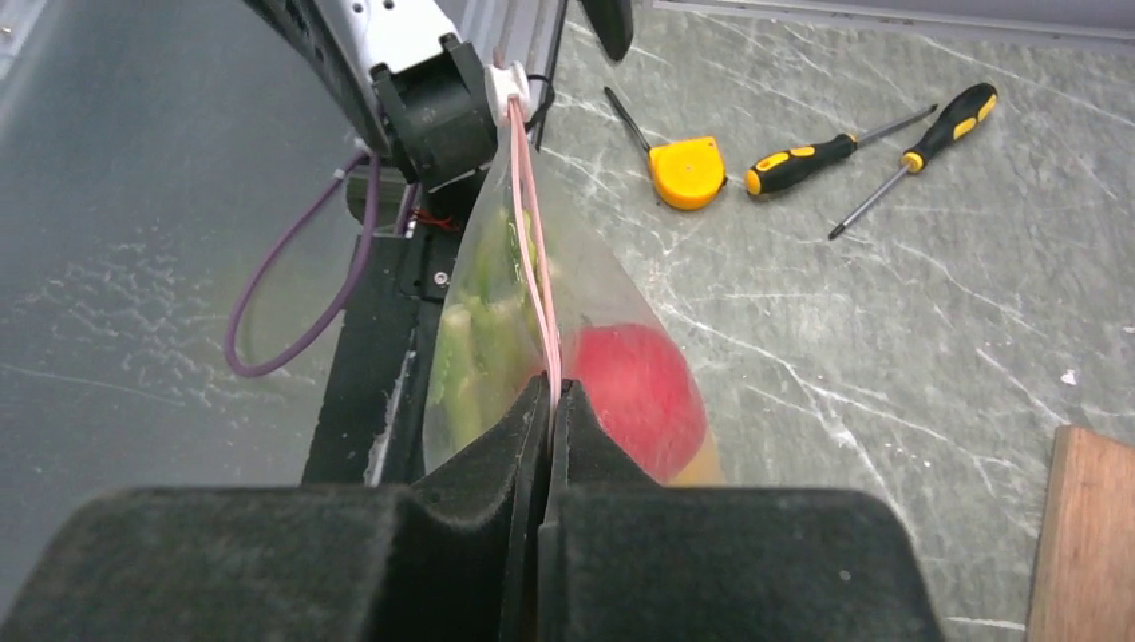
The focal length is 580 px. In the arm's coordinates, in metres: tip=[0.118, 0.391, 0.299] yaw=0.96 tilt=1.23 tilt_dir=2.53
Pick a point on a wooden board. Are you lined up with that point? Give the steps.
Wooden board: at (1082, 609)
Where the gripper would land if it went straight down: (575, 486)
Offset right in the image ~ 0.333 m
Offset up in the image ~ -0.080 m
Image right, in the arm's axes = (cos(yaw), sin(yaw)) = (cos(0.96), sin(0.96)) = (0.574, 0.819)
Image up, in the arm's axes = (-sin(yaw), cos(yaw)) = (-0.819, 0.574)
Move = offset right * image right + offset up * image up = 0.333 * (0.574, 0.819) + (-0.080) * (-0.819, 0.574) = (0.257, 0.227) m
Target = tip + move = (0.118, 0.391) + (0.257, 0.227) = (0.375, 0.618) m
Distance to move = sqrt(0.257**2 + 0.227**2) = 0.343 m
Lined up (within 0.02 m)? 0.343 >= 0.02, so no
